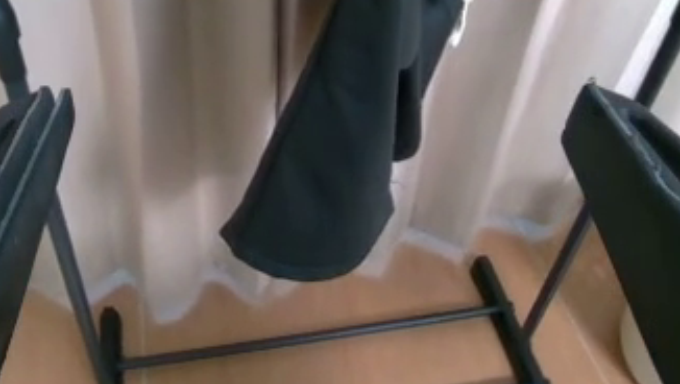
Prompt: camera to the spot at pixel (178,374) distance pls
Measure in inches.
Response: Around 52.2 in.

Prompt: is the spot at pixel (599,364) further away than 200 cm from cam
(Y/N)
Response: N.

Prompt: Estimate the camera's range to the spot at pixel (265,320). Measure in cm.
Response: Roughly 142.9 cm.

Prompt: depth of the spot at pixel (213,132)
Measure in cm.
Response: That's 116.3 cm.

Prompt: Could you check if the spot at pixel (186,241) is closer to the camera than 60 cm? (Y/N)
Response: N.

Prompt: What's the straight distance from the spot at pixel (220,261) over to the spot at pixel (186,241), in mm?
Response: Approximately 135 mm.

